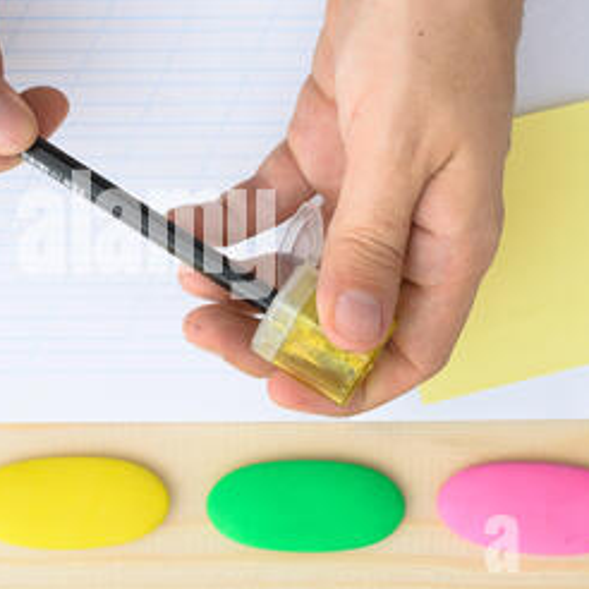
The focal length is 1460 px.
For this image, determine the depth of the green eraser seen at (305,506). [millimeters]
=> 443
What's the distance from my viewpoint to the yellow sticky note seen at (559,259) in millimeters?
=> 448
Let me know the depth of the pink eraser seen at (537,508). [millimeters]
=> 444
